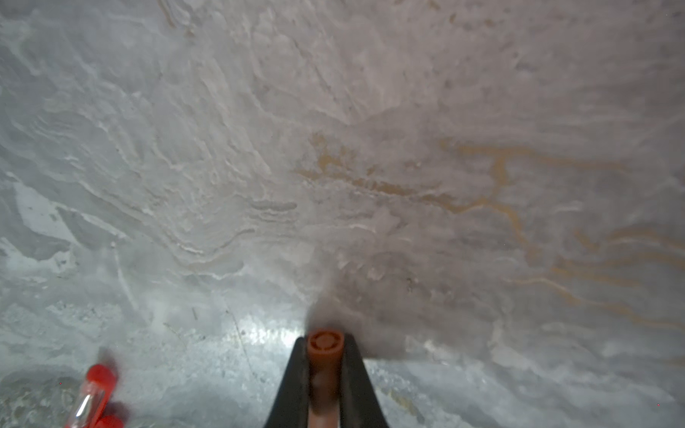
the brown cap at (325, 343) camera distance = 9cm.
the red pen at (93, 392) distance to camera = 12cm.
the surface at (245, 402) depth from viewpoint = 11cm.
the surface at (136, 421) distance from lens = 13cm.
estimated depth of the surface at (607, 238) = 8cm.
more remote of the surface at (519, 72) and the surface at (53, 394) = The surface at (53, 394).
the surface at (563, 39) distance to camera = 7cm.
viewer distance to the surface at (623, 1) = 7cm.
